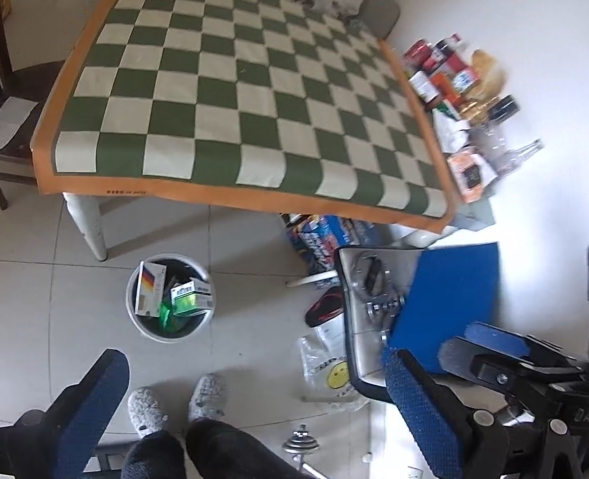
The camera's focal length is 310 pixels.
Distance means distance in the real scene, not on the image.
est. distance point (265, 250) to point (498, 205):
92 centimetres
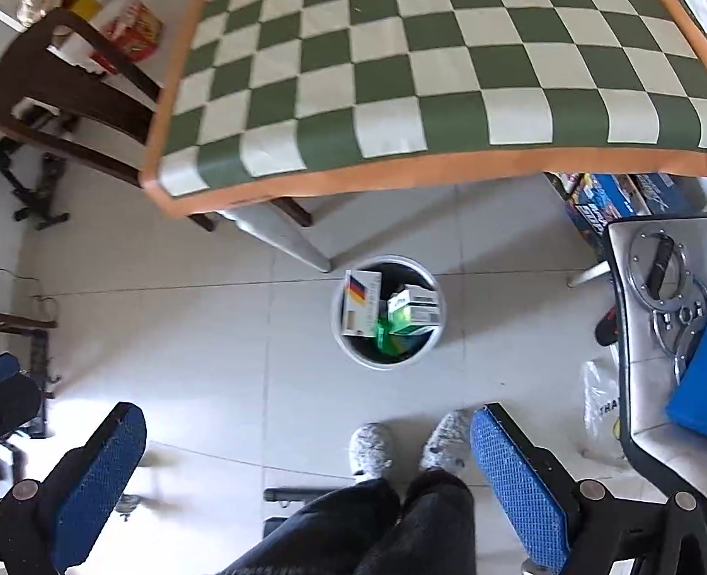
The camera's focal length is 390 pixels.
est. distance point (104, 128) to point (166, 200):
189 centimetres
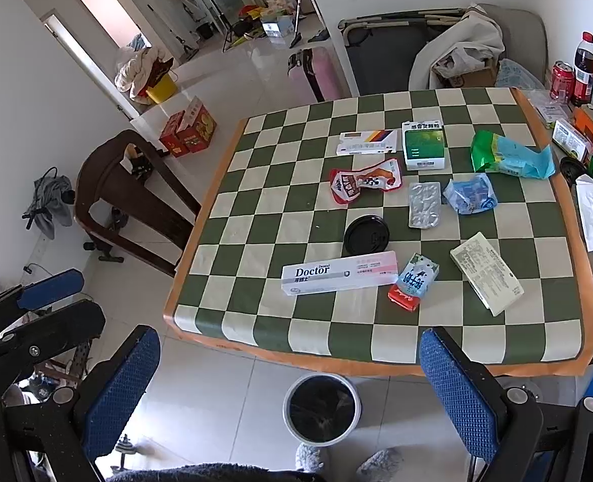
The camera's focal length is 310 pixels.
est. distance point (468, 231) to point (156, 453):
169 centimetres
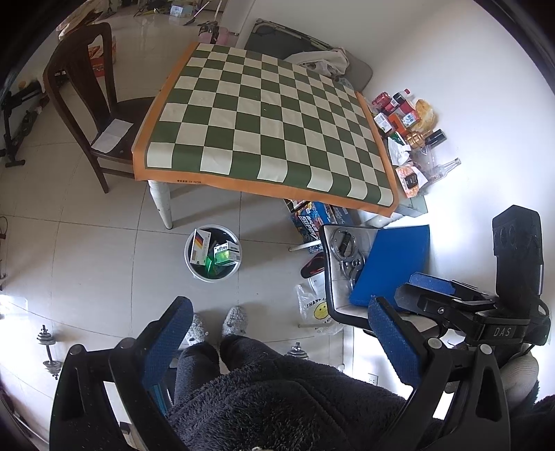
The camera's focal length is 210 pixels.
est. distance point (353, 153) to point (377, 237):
51 centimetres
